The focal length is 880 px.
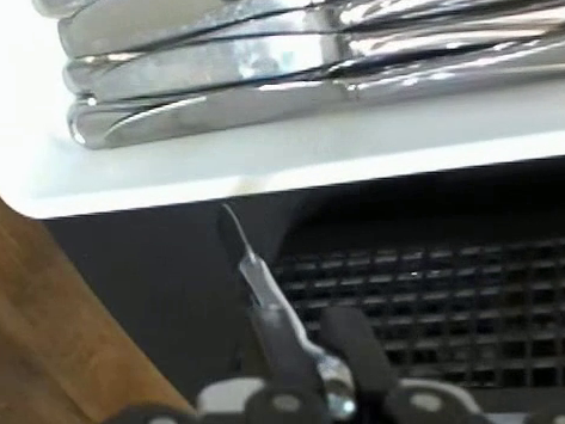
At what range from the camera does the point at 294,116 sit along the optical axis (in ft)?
1.170

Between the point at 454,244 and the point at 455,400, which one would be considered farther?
the point at 454,244

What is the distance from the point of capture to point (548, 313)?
1.012ft

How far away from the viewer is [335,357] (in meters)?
0.151

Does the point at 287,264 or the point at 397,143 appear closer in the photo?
the point at 397,143

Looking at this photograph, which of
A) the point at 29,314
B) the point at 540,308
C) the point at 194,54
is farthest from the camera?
the point at 29,314

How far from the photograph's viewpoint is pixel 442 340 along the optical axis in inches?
12.36

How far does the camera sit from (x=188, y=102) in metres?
0.364

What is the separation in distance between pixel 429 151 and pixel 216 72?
93mm

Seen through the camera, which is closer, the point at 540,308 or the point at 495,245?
the point at 540,308

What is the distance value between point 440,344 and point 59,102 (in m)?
0.192

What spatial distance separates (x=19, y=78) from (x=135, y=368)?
4.099 feet

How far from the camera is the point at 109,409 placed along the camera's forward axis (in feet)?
5.377

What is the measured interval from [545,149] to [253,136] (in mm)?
111

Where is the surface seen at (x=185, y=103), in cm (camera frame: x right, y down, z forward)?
(-4.0, -4.5, 36.4)

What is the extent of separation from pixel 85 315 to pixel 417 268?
1249mm

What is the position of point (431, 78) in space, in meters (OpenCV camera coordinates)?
(0.053, -0.048, 0.335)

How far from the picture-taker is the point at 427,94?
13.37 inches

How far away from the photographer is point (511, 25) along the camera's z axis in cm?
32.3

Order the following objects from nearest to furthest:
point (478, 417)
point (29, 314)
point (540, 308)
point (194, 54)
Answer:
point (478, 417) → point (540, 308) → point (194, 54) → point (29, 314)

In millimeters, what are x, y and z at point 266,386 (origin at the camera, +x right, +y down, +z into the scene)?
(-2, 27, 133)

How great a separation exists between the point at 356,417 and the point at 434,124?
0.203 m

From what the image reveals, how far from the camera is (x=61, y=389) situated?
1.647 metres
